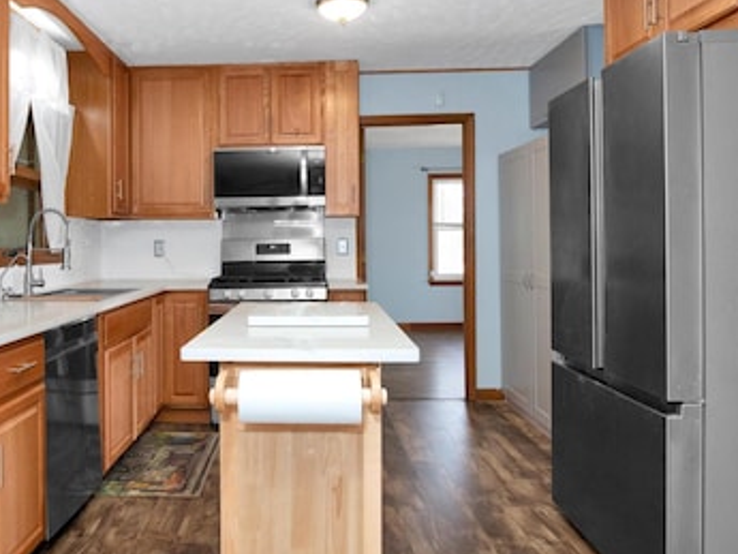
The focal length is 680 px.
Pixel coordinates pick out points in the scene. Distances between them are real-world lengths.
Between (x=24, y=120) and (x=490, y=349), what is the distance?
3336 mm

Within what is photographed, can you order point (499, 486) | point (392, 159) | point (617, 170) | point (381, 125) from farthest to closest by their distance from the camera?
1. point (392, 159)
2. point (381, 125)
3. point (499, 486)
4. point (617, 170)

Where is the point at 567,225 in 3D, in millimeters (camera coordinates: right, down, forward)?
(735, -199, 2698)

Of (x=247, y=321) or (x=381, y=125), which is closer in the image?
(x=247, y=321)

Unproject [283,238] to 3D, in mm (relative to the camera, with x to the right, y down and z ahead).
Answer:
(-604, -268, 4649)

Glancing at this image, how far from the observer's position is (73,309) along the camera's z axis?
2.65 m

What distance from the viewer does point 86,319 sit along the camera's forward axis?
2.67 metres

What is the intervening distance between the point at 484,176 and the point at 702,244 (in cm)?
287

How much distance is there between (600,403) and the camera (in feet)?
8.14

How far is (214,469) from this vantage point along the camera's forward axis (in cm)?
332

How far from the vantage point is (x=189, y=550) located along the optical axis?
246 cm

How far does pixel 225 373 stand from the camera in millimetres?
1694

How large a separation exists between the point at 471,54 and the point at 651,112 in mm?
2471

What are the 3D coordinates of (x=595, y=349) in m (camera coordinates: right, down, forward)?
(0.75, 0.24, 2.46)

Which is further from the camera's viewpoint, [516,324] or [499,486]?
[516,324]

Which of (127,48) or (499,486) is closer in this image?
(499,486)

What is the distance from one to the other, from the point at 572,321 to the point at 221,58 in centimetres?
279

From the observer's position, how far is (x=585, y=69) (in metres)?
3.92

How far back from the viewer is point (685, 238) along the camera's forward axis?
6.68 feet

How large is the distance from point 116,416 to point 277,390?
191cm

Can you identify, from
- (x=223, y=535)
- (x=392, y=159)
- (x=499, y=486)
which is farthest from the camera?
(x=392, y=159)

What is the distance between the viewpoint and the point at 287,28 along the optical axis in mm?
3667

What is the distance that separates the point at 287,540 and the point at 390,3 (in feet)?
8.43
